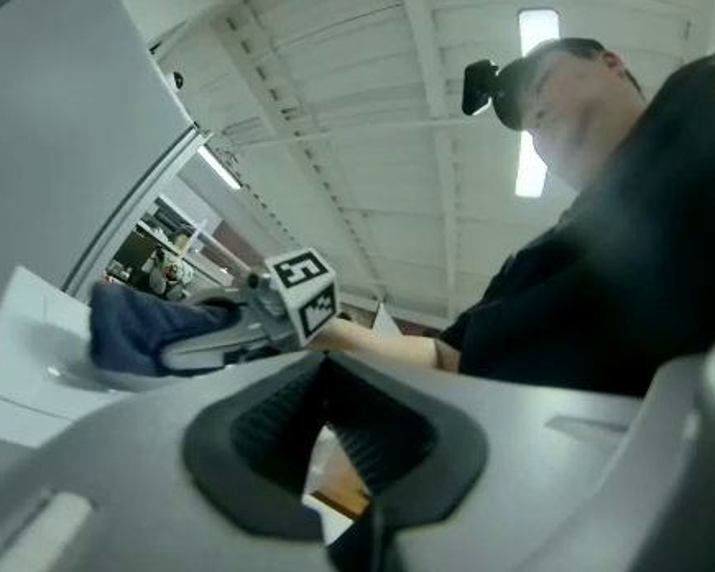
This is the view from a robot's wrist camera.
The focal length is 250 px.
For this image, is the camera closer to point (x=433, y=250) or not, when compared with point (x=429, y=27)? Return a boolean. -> false
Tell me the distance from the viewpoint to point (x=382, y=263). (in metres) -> 4.29 metres
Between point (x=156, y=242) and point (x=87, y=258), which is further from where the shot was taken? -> point (x=156, y=242)
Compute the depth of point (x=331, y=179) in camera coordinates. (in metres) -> 2.70 metres
